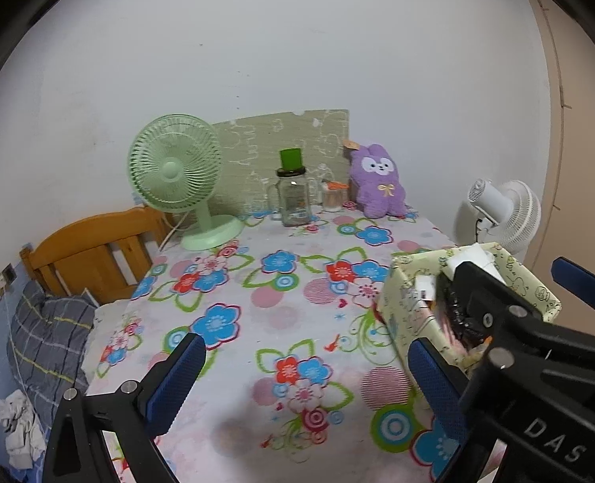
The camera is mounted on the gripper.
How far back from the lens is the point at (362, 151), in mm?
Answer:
I'd estimate 638mm.
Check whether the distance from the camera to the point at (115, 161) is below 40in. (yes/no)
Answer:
yes
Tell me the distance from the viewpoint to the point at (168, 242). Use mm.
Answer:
Depth: 632mm.
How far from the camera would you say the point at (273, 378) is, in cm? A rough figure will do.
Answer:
I'd say 25cm.
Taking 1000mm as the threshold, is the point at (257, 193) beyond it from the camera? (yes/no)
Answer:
no
